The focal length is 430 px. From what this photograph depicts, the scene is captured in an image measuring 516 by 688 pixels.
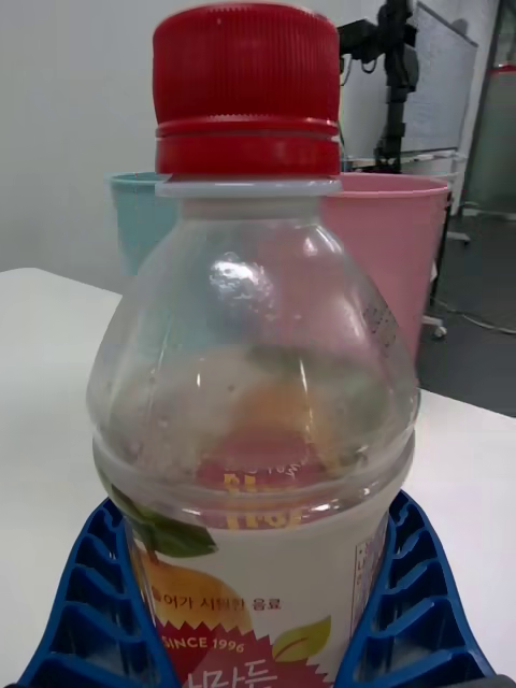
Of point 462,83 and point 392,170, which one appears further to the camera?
point 462,83

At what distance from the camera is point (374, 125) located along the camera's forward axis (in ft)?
10.11

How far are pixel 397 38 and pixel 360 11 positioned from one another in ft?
7.93

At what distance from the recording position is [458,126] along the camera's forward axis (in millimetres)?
4074

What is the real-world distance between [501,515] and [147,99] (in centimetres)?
180.7

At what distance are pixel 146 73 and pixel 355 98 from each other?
5.672 feet

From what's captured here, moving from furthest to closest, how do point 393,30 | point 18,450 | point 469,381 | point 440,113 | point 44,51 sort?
1. point 440,113
2. point 469,381
3. point 44,51
4. point 393,30
5. point 18,450

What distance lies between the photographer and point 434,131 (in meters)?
3.61

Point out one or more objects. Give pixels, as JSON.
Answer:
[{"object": "label", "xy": [247, 613]}, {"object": "bottle", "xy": [252, 355]}]

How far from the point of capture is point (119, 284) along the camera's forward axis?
1.76m

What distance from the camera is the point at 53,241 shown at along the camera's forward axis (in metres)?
1.49

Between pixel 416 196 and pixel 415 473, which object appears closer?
pixel 416 196

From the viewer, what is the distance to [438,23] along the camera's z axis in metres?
3.06

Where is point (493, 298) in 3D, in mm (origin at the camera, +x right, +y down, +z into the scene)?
(1763, -359, 3070)

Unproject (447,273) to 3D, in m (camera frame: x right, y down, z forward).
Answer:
(1.676, -0.636, 3.625)

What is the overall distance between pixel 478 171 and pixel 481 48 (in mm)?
1459

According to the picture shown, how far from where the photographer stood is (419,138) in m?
3.36

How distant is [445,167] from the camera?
13.031ft
